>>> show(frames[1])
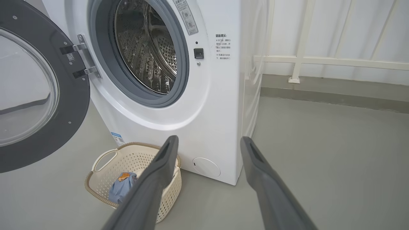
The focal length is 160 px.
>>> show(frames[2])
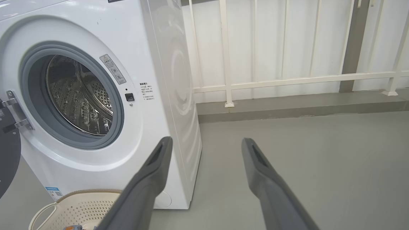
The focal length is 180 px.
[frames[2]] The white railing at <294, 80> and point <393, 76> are 557 millimetres apart.
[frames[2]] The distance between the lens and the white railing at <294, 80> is 1134 millimetres.
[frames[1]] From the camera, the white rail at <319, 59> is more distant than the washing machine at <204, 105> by 502 millimetres.
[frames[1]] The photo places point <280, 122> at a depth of 812 millimetres.
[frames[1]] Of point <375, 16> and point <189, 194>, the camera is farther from point <375, 16>.
